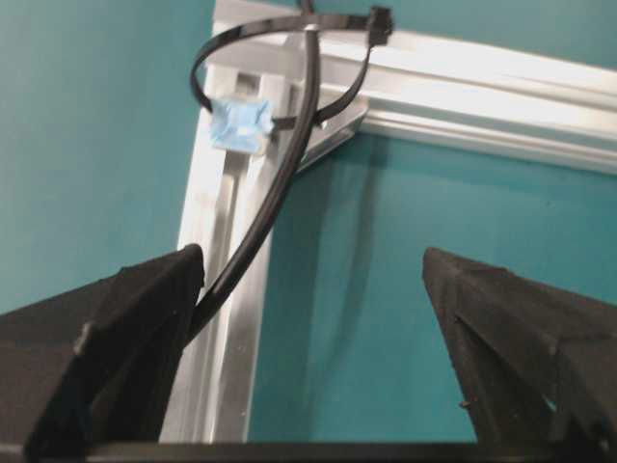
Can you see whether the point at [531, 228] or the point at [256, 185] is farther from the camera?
point at [531, 228]

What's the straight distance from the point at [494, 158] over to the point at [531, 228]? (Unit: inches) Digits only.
1.2

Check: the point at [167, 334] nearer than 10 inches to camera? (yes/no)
Yes

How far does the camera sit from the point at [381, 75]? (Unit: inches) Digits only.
8.6

